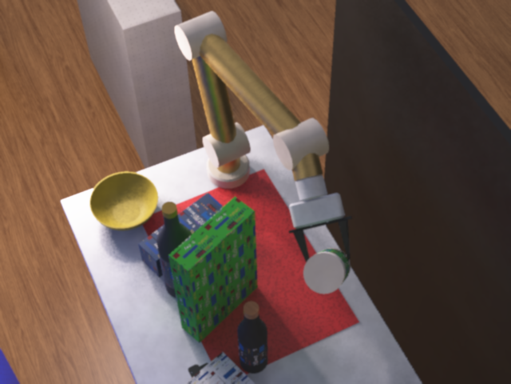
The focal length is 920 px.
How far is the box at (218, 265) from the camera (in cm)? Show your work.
Actual size ≈ 22.1 cm
Opposite edges: (178, 304), (255, 231)
Apparent size = sqrt((255 - 178)^2 + (304 - 231)^2) = 106 px
Depth = focal length * actual size / apparent size = 920 * 22.1 / 106 = 191.8 cm
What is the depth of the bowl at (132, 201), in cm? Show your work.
Actual size ≈ 16.0 cm
Opposite edges: (89, 201), (157, 201)
Apparent size = 157 - 89 = 68 px
Depth = focal length * actual size / apparent size = 920 * 16.0 / 68 = 216.5 cm
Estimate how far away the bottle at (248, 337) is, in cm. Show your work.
Actual size ≈ 5.7 cm
Opposite edges: (238, 337), (267, 337)
Apparent size = 267 - 238 = 29 px
Depth = focal length * actual size / apparent size = 920 * 5.7 / 29 = 180.8 cm
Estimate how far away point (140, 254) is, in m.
2.082
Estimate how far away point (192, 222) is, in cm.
207.9
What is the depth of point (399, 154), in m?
2.096
